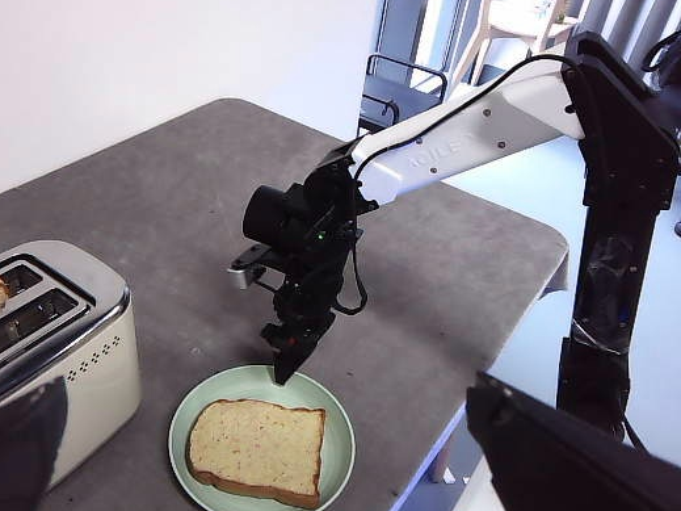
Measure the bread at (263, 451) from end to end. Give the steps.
Real size ≈ 13.8 cm
Opposite edges: (188, 441), (318, 459)
Apparent size = √((318 − 188)² + (459 − 441)²) = 131 px
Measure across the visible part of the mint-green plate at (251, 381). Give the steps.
Real size ≈ 19.8 cm
Opposite edges: (171, 426), (352, 468)
Apparent size = √((352 − 171)² + (468 − 426)²) = 186 px
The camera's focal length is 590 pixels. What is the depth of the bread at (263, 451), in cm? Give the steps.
Distance from the camera = focal length × real size / apparent size = 590 × 13.8 / 131 = 62.2 cm
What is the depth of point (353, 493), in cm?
62.0
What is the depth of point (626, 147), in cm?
49.8
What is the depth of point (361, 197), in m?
0.608
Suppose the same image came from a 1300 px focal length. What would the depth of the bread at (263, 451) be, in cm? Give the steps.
Distance from the camera = focal length × real size / apparent size = 1300 × 13.8 / 131 = 136.9 cm
